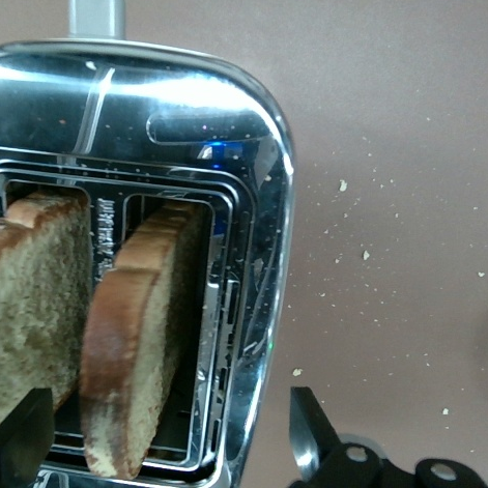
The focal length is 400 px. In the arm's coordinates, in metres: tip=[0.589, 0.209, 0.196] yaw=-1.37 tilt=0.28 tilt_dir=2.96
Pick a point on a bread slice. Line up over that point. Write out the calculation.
Bread slice: at (11, 306)
Going straight down, the gripper lands at: (181, 360)
Gap right in the picture ~ -0.060 m
Gap up in the picture ~ 0.041 m
Picture right, in the arm's axes = (cos(yaw), sin(yaw)) = (cos(-1.37), sin(-1.37)) = (0.199, -0.980)
Picture up, in the arm's axes = (-sin(yaw), cos(yaw)) = (0.980, 0.199)
Move = gap right * picture right + gap up * picture up = -0.060 * (0.199, -0.980) + 0.041 * (0.980, 0.199) = (0.028, 0.067) m
Target = tip + move = (0.589, 0.209) + (0.028, 0.067) = (0.617, 0.276) m
Distance to move = sqrt(0.028**2 + 0.067**2) = 0.073 m
Already lined up (within 0.02 m)? 0.073 >= 0.02, so no
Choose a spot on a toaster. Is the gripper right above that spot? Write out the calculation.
Toaster: at (138, 125)
Going straight down, the gripper lands at: (181, 360)
Gap right in the picture ~ -0.011 m
Gap up in the picture ~ 0.104 m
Picture right, in the arm's axes = (cos(yaw), sin(yaw)) = (cos(-1.37), sin(-1.37)) = (0.199, -0.980)
Picture up, in the arm's axes = (-sin(yaw), cos(yaw)) = (0.980, 0.199)
Move = gap right * picture right + gap up * picture up = -0.011 * (0.199, -0.980) + 0.104 * (0.980, 0.199) = (0.100, 0.031) m
Target = tip + move = (0.589, 0.209) + (0.100, 0.031) = (0.689, 0.240) m
Distance to move = sqrt(0.100**2 + 0.031**2) = 0.105 m
Lined up (within 0.02 m)? 0.105 >= 0.02, so no
